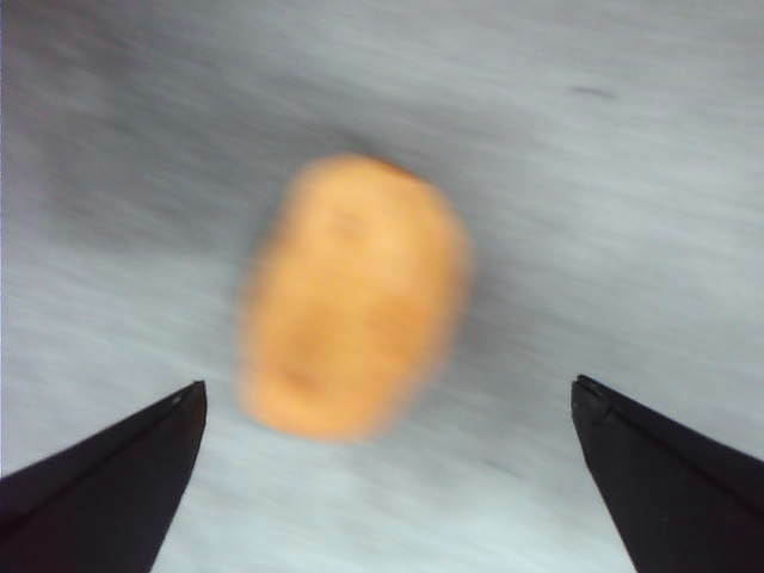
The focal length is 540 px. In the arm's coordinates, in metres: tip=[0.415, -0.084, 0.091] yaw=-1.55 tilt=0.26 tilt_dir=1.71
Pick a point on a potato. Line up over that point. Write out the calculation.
Potato: at (353, 293)
Spot straight below the gripper: (421, 329)
Error right in the picture ≈ -0.020 m
Error up in the picture ≈ 0.011 m
Picture right, in the arm's axes = (cos(yaw), sin(yaw)) = (cos(-1.55), sin(-1.55)) = (0.021, -1.000)
Picture up, in the arm's axes = (-sin(yaw), cos(yaw)) = (1.000, 0.021)
Move = error right × picture right + error up × picture up = -0.020 × (0.021, -1.000) + 0.011 × (1.000, 0.021) = (0.011, 0.020) m
Goal = tip + move = (0.415, -0.084) + (0.011, 0.020) = (0.426, -0.064) m
Length of the move = √(0.011² + 0.020²) = 0.023 m
Lined up to begin with (within 0.02 m)? 0.023 ≥ 0.02, so no
